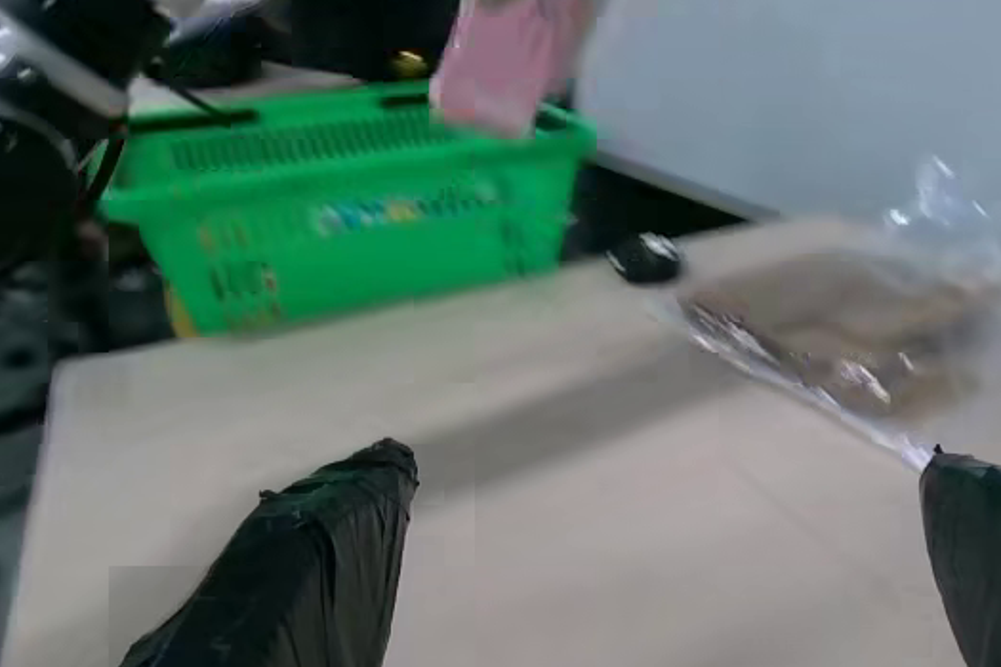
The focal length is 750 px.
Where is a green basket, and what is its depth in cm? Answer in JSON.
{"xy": [281, 237], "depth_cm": 60.3}
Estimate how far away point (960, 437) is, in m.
0.439
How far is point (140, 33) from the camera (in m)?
0.307
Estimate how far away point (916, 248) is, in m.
0.628
